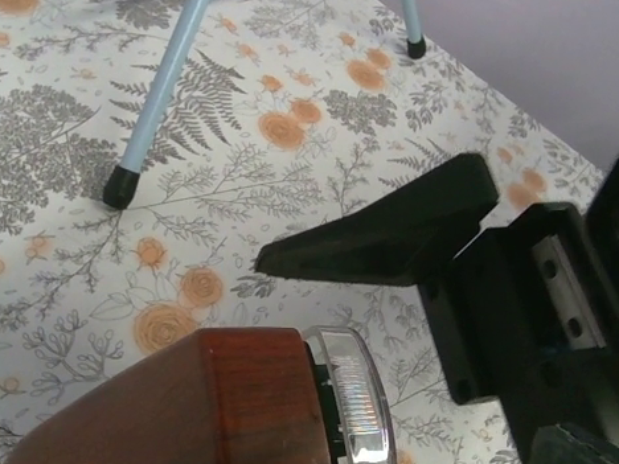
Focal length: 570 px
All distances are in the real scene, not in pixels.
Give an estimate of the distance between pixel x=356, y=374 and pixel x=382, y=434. About 0.6 inches
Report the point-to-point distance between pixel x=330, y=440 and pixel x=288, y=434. About 0.4 inches
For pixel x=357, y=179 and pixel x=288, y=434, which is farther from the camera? Pixel x=357, y=179
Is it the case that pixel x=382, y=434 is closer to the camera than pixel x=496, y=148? Yes
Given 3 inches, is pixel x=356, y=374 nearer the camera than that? No
